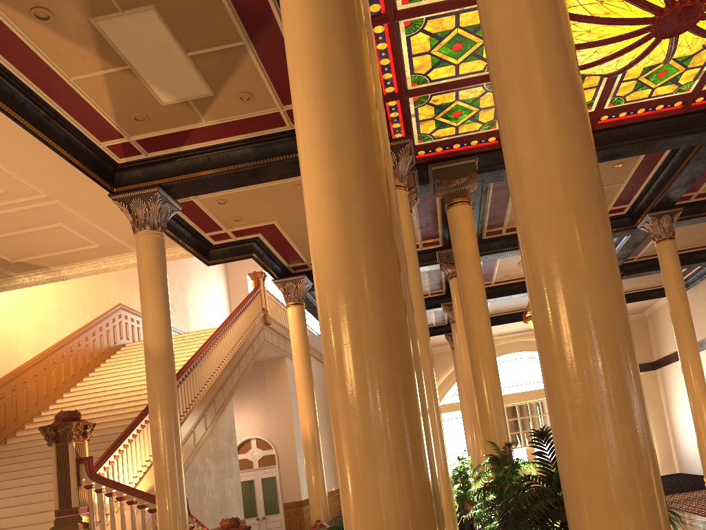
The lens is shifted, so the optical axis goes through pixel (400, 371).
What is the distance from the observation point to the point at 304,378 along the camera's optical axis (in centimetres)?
1149

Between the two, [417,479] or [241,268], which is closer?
[417,479]

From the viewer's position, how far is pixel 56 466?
728cm

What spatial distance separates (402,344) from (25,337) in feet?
42.3

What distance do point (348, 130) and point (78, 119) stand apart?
18.3ft

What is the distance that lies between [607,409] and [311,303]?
12.2 m

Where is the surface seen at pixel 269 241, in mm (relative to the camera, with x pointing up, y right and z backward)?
(2304, -2331, -10574)

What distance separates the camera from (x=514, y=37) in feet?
7.62

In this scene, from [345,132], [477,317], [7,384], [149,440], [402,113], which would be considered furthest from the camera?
[7,384]

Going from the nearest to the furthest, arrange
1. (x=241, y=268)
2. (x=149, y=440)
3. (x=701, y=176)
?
(x=149, y=440), (x=701, y=176), (x=241, y=268)

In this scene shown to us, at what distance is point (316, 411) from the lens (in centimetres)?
1150

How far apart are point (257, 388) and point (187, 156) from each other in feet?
37.8

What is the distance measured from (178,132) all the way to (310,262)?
5030mm

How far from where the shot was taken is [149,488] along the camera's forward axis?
9145 millimetres

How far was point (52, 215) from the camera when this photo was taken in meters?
8.71

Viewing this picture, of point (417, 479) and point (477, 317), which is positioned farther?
point (477, 317)

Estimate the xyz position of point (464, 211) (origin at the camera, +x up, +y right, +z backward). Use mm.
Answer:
(2158, 834, -8073)

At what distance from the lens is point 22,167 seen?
7.40 meters

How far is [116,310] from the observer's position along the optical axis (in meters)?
16.2

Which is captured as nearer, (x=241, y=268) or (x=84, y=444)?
(x=84, y=444)

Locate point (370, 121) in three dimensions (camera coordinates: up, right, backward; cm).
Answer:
(100, -13, -239)

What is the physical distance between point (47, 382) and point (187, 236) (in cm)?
588

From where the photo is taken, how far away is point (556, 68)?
7.46ft
